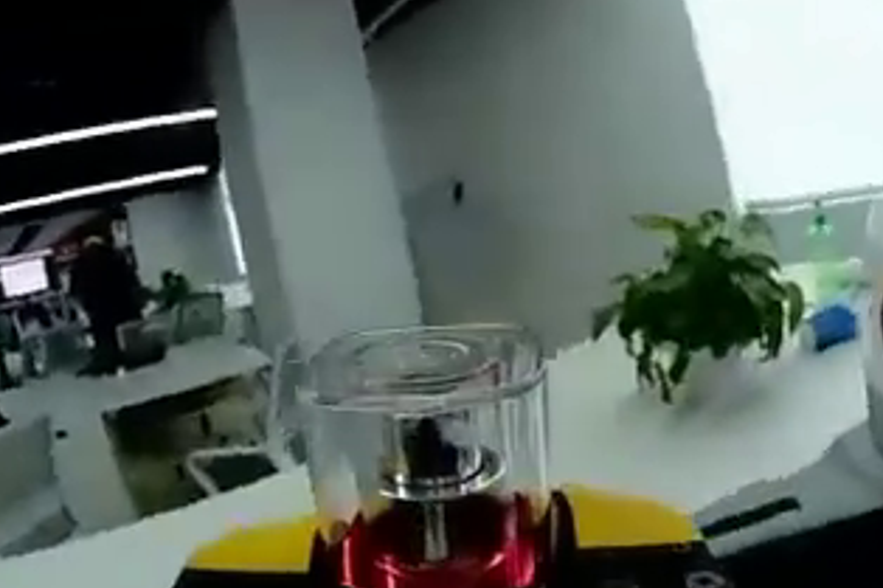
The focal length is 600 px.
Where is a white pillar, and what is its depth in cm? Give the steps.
Location: (313, 184)
Edge pixels: (229, 178), (383, 144)
Size in pixels = sqrt((383 - 229)^2 + (178 - 144)^2) = 158 px
Physical size: about 90.0 cm
Depth = focal length * physical size / size in pixels = 600 * 90.0 / 158 = 341.8 cm
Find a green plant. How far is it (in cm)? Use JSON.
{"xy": [718, 296], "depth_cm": 93.6}
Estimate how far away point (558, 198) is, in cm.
323.9
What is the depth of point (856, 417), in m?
0.74
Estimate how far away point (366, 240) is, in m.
3.26
